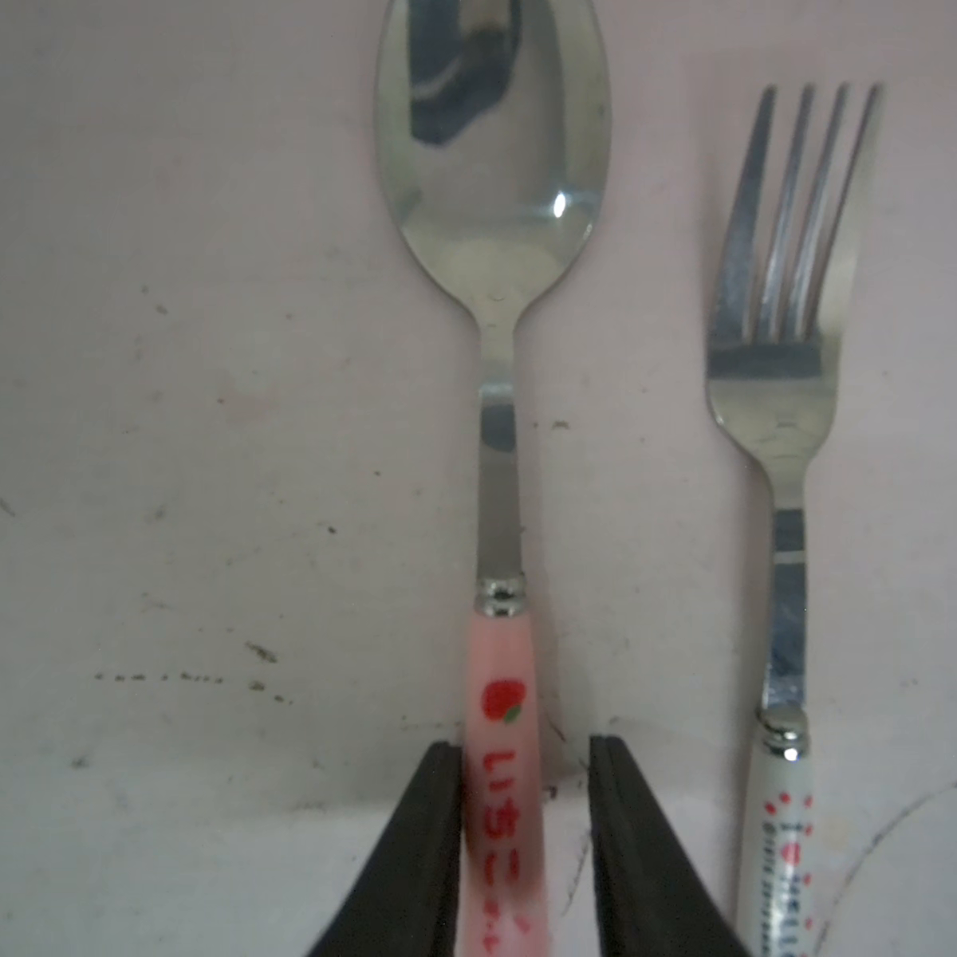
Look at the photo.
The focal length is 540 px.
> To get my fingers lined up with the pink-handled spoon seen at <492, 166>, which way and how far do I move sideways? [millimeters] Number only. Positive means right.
-6
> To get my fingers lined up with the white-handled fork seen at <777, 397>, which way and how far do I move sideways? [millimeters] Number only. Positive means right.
43
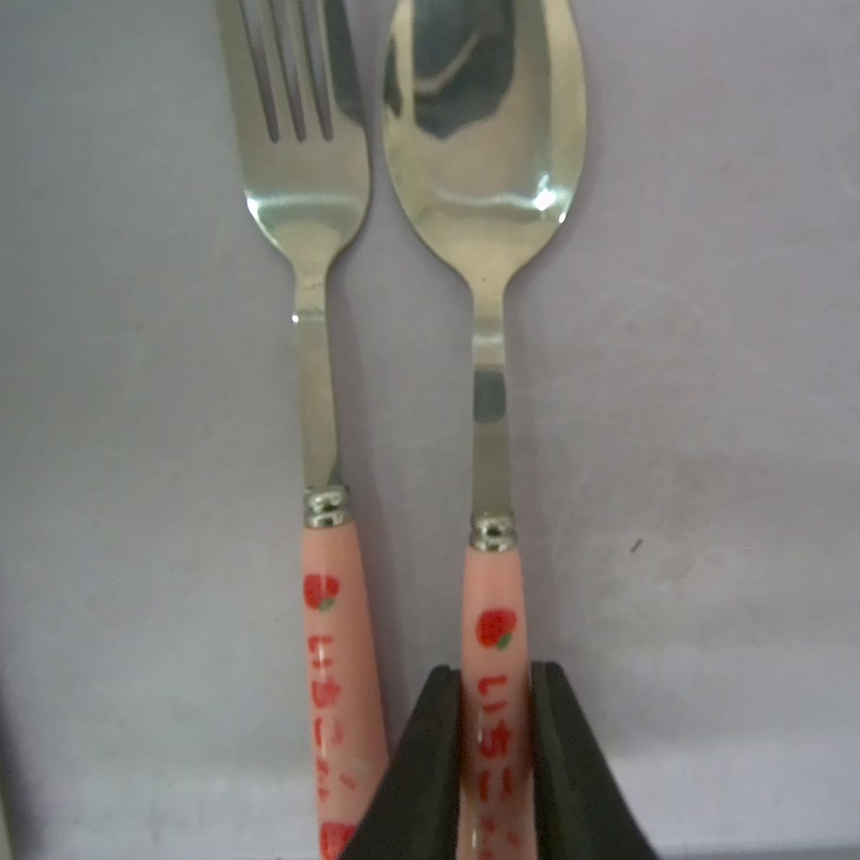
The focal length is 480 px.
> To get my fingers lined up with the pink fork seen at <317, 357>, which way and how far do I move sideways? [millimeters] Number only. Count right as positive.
-35
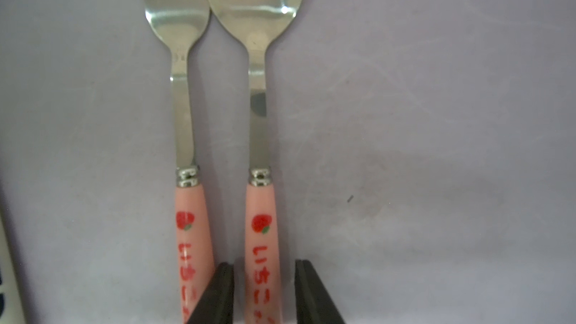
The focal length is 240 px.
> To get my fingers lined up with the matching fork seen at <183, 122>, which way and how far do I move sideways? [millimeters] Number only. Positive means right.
-31
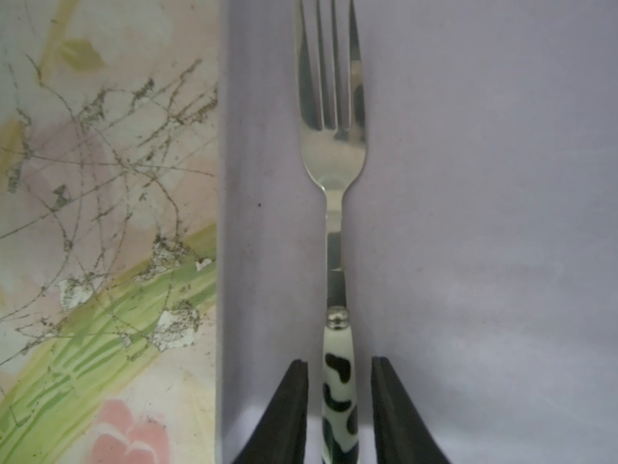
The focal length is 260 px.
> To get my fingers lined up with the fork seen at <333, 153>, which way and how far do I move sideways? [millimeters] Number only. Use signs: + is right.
-3
